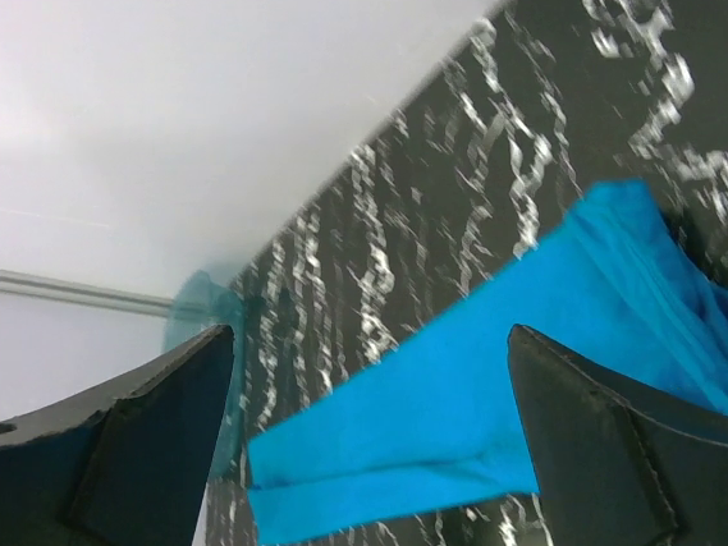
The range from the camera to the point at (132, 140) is 60.2 centimetres.
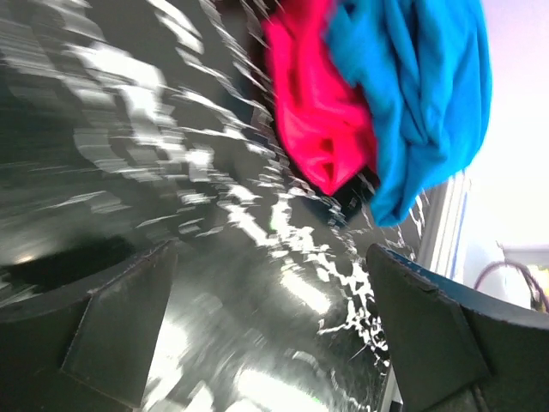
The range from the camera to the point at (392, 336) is 12.0 centimetres.
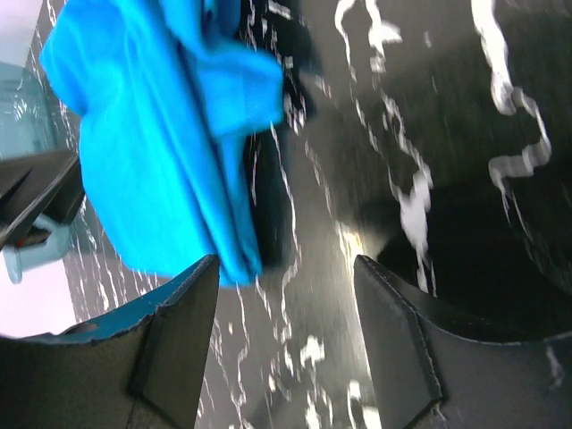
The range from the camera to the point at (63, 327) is 69.0 centimetres.
